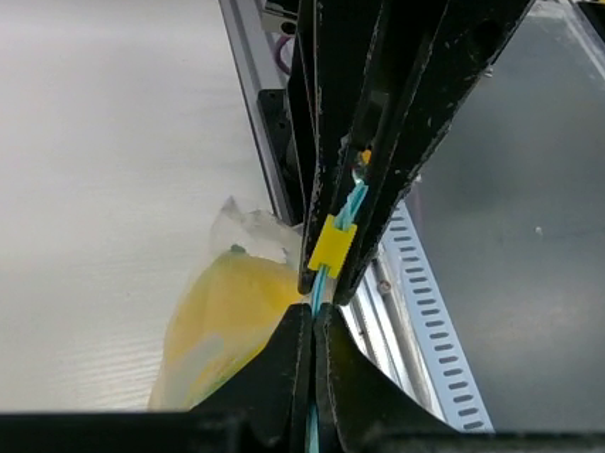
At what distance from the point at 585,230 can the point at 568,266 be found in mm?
62

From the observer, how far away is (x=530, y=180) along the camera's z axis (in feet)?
1.998

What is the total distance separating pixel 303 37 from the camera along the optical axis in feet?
0.582

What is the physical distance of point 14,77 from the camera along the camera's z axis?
50.4 cm

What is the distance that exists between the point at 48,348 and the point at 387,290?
0.271 metres

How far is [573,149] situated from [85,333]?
0.574m

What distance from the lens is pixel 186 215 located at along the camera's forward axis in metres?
0.472

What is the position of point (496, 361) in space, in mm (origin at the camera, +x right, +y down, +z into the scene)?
(168, 117, 472)

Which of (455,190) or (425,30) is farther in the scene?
(455,190)

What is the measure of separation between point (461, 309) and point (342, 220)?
1.236 feet

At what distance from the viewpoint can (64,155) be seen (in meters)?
0.473

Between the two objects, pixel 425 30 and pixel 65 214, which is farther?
pixel 65 214

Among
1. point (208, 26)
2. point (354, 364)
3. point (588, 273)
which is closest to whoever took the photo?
point (354, 364)

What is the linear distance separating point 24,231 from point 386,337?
29.8 centimetres

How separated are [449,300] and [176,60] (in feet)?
1.178

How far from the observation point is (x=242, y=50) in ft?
1.975

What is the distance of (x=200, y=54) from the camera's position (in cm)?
58.3

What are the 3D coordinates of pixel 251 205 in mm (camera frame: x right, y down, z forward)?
(-45, -18, 492)

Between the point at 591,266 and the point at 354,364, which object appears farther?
the point at 591,266

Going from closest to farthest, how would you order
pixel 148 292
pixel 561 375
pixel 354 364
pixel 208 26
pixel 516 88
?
pixel 354 364 → pixel 148 292 → pixel 561 375 → pixel 208 26 → pixel 516 88

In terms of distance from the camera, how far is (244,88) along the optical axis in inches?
22.52

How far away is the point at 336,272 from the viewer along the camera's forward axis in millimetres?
150

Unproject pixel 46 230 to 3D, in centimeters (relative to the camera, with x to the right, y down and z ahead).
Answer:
(-19.9, 0.3, 43.1)
